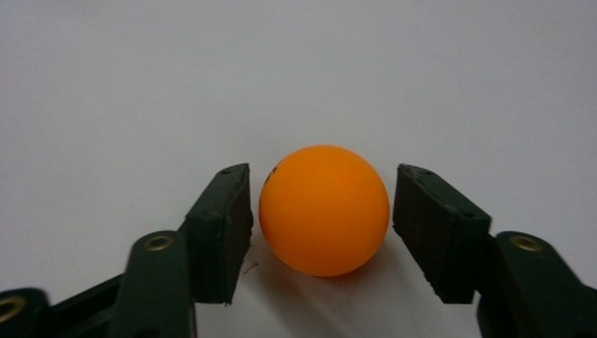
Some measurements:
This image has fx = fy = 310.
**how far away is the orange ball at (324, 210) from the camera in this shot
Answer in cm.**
7.6 cm.

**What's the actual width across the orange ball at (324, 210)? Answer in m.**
0.035 m.

